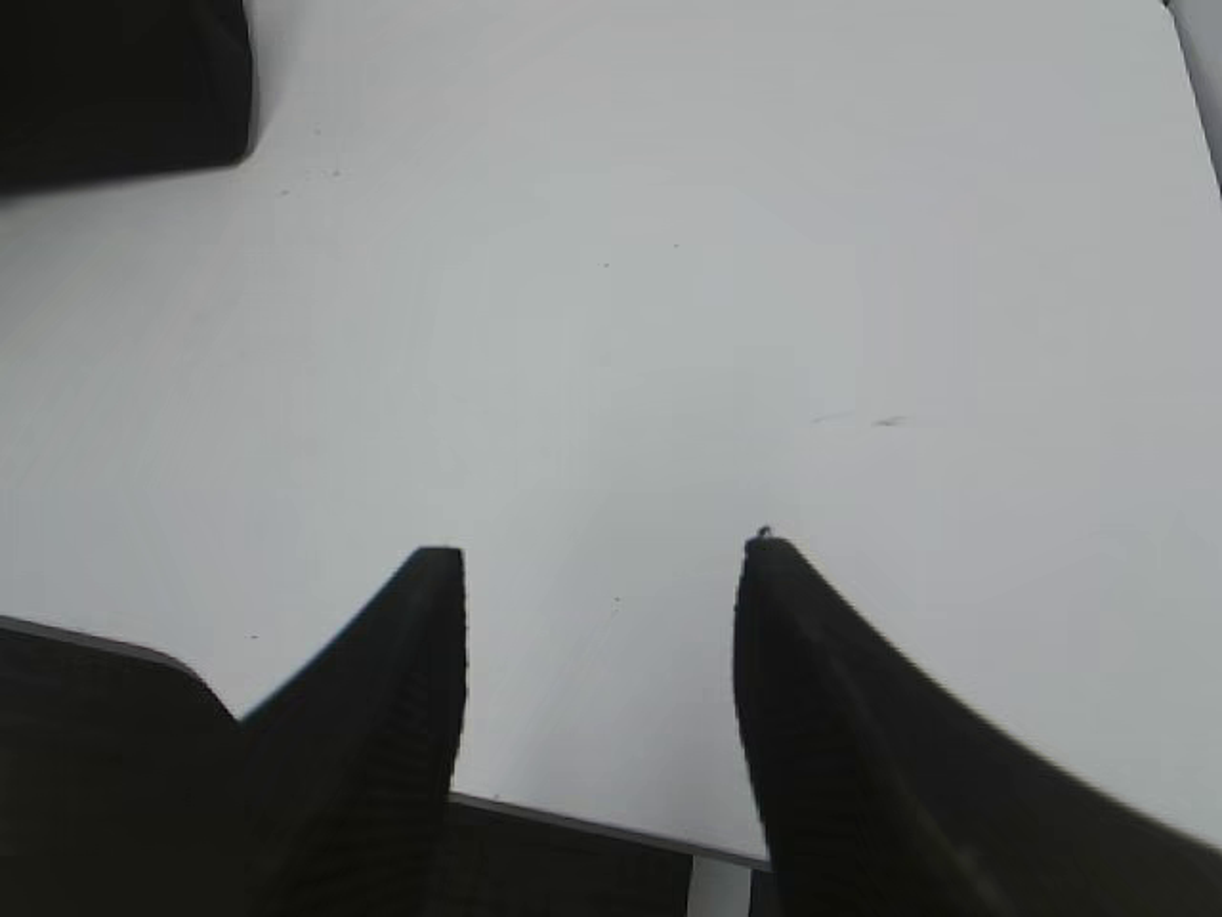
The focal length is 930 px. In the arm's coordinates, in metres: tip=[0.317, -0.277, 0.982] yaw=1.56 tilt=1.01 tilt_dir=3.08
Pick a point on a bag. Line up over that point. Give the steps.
Bag: at (113, 86)
Spot straight below the gripper: (544, 868)
Error right in the image: about -0.189 m
Error up in the image: about 0.295 m
Image right, in the arm's axes = (cos(yaw), sin(yaw)) = (cos(1.56), sin(1.56)) = (0.011, 1.000)
Image up, in the arm's axes = (-sin(yaw), cos(yaw)) = (-1.000, 0.011)
Move = error right * image right + error up * image up = -0.189 * (0.011, 1.000) + 0.295 * (-1.000, 0.011) = (-0.297, -0.186) m
Goal = tip + move = (0.317, -0.277) + (-0.297, -0.186) = (0.020, -0.463) m
Length of the move = sqrt((-0.297)^2 + (-0.186)^2) = 0.350 m
Lined up to begin with (within 0.02 m)? 0.350 >= 0.02, so no
